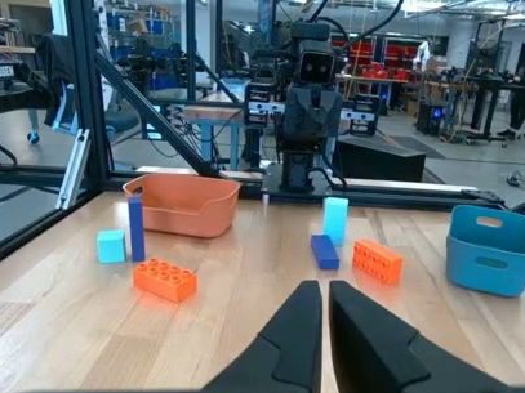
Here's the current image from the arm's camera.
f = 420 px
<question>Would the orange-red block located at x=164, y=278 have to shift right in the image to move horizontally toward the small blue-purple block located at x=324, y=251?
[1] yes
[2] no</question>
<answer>1</answer>
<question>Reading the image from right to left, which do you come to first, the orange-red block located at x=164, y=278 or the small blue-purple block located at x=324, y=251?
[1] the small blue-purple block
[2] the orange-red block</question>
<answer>1</answer>
